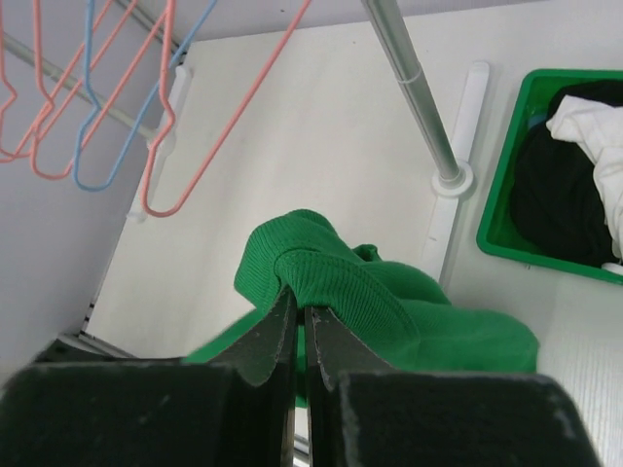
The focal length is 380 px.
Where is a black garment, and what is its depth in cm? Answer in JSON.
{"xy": [557, 208], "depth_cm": 40.5}
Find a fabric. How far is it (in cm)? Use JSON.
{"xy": [387, 302], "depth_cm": 15.0}
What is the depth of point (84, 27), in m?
0.770
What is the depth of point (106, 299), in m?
0.792
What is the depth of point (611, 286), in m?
0.432
